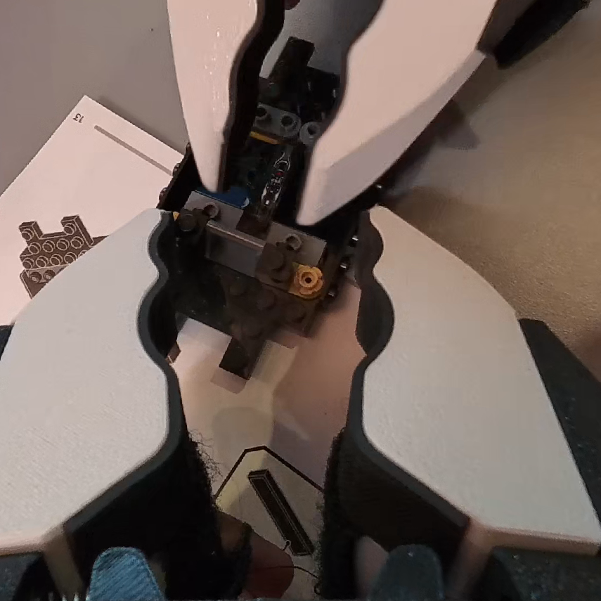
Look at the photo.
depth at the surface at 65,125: 17cm
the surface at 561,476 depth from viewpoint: 7cm
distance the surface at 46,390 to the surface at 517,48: 16cm
